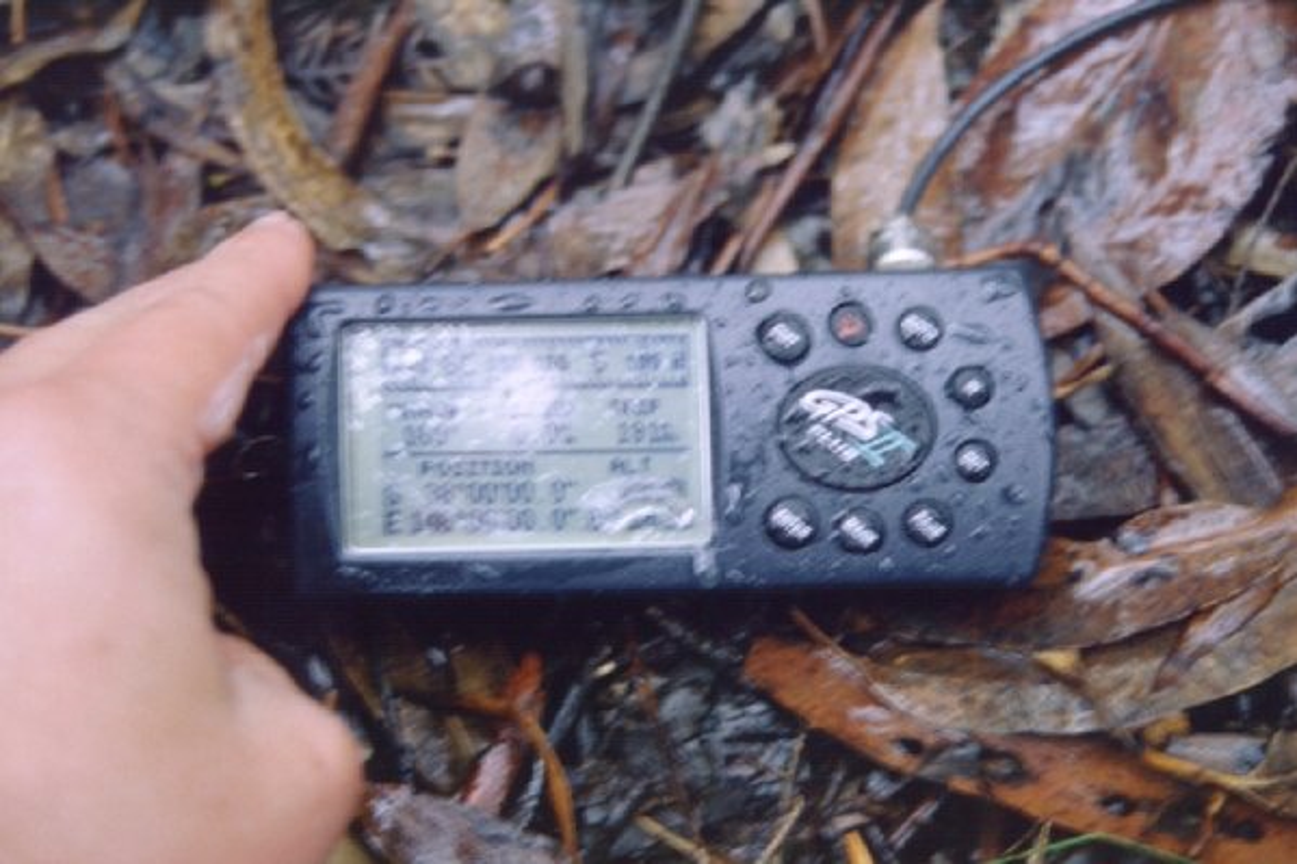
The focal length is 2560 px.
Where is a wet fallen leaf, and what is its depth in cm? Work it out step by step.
Location: (1118, 583)
Edges: (897, 635), (1295, 531)
Apparent size = sqrt((1295 - 897)^2 + (635 - 531)^2) = 411 px
Actual size ≈ 7.1 cm
Distance from the camera = focal length * actual size / apparent size = 2560 * 7.1 / 411 = 44.2 cm
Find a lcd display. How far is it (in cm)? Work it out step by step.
Location: (525, 438)
Edges: (338, 442), (706, 429)
Apparent size = sqrt((706 - 338)^2 + (442 - 429)^2) = 368 px
Actual size ≈ 6.2 cm
Distance from the camera = focal length * actual size / apparent size = 2560 * 6.2 / 368 = 43.1 cm
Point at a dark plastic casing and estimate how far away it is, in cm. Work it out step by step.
Location: (739, 434)
Edges: (297, 447), (1051, 427)
Apparent size = sqrt((1051 - 297)^2 + (447 - 427)^2) = 754 px
Actual size ≈ 12.7 cm
Distance from the camera = focal length * actual size / apparent size = 2560 * 12.7 / 754 = 43.1 cm
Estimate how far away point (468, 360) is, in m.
0.43
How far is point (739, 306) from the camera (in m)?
0.43
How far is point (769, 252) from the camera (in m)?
0.47
